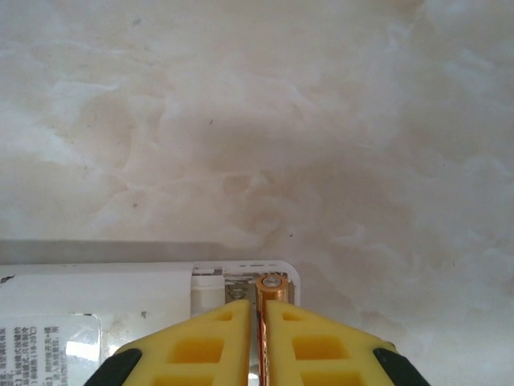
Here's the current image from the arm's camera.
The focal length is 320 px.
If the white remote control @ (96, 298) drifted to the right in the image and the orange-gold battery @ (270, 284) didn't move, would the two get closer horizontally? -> yes
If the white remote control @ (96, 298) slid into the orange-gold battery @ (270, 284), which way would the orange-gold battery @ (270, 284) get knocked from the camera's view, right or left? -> right
